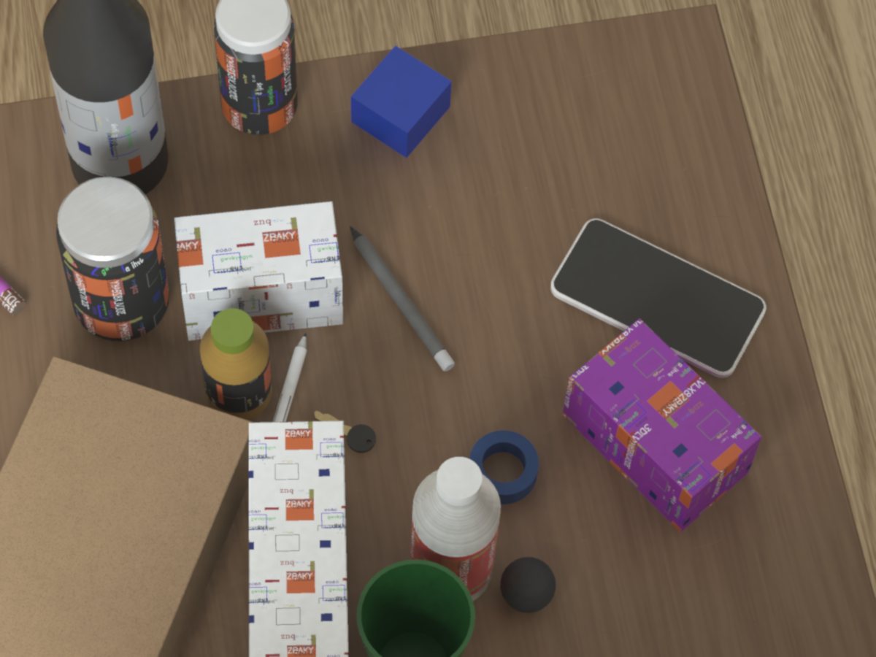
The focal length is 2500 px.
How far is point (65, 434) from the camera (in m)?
1.77
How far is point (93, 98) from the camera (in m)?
1.79
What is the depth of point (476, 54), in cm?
199.7
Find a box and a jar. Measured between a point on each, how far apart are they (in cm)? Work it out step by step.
Box: pixel (660, 424), depth ≈ 178.7 cm
Jar: pixel (112, 258), depth ≈ 176.0 cm
Offset across the image ≈ 40.5 cm
Depth offset = 178.7 − 176.0 = 2.7 cm
Straight-line distance = √(offset across the image² + depth offset²) = √(40.5² + 2.7²) = 40.6 cm
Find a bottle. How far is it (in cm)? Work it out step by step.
Position in the image: (236, 365)
Edge pixels: (202, 366), (269, 361)
Size in pixels = √((269 − 202)² + (366 − 361)²) = 67 px
Actual size ≈ 4.8 cm
Distance from the camera = focal length × actual size ÷ size in pixels = 2500 × 4.8 ÷ 67 = 179.1 cm
